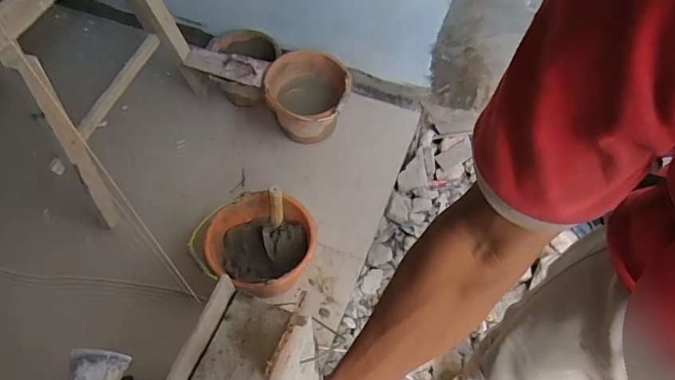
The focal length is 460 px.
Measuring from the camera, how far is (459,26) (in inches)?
54.71

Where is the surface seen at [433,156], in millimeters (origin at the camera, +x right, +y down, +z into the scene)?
(355, -121, 1707)

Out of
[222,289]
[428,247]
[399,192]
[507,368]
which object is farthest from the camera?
[399,192]

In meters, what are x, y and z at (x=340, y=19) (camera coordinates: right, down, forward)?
(0.009, -0.534, 1.474)

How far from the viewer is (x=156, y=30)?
155.0cm

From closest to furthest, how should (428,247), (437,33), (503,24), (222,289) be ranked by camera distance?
(428,247)
(222,289)
(503,24)
(437,33)

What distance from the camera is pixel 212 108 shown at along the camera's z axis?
1.805 metres

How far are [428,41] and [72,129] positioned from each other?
1.089 metres

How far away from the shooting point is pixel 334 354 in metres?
1.292

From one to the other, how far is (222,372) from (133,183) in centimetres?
101.3

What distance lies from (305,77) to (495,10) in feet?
2.291

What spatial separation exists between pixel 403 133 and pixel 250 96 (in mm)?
600

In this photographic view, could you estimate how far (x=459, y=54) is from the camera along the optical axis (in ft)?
4.883

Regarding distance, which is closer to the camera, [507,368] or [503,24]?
[507,368]

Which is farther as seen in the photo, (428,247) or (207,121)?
(207,121)

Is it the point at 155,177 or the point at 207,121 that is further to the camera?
the point at 207,121

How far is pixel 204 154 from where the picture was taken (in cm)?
163.1

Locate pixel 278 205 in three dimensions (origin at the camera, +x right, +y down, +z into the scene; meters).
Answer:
(-0.151, 0.040, 1.182)

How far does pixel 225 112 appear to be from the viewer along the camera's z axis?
1.788 meters

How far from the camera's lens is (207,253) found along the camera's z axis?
1244 millimetres

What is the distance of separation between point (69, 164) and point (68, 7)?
3.753 feet

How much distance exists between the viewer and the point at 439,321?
15.14 inches

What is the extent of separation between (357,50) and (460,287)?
1.359 meters
